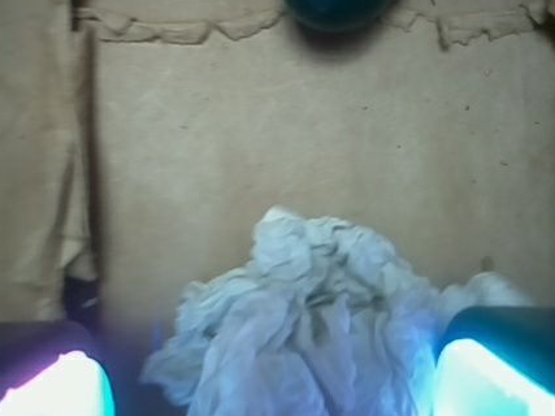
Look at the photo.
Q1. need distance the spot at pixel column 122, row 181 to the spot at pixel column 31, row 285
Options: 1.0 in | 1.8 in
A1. 1.0 in

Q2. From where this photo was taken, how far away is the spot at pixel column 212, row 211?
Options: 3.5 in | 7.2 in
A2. 3.5 in

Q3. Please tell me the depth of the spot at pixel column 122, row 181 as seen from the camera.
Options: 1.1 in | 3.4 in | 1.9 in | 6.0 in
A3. 3.4 in

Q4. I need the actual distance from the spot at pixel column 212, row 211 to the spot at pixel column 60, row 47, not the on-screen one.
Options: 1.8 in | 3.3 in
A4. 1.8 in

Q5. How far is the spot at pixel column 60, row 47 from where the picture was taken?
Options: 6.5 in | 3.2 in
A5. 3.2 in

